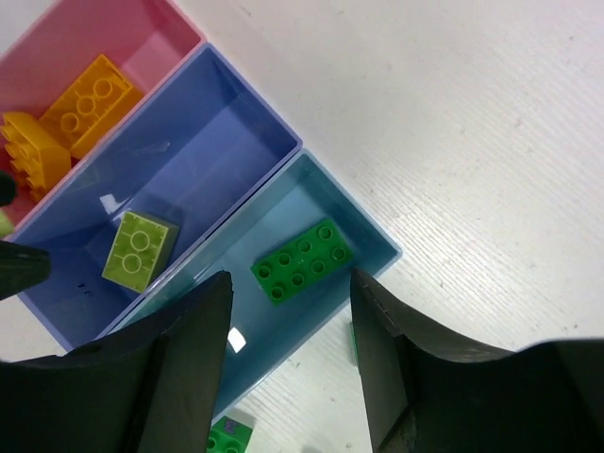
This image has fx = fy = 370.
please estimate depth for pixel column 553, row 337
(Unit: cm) 25.3 centimetres
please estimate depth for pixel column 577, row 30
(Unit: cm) 24.9 centimetres
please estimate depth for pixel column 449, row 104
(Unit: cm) 25.5 centimetres
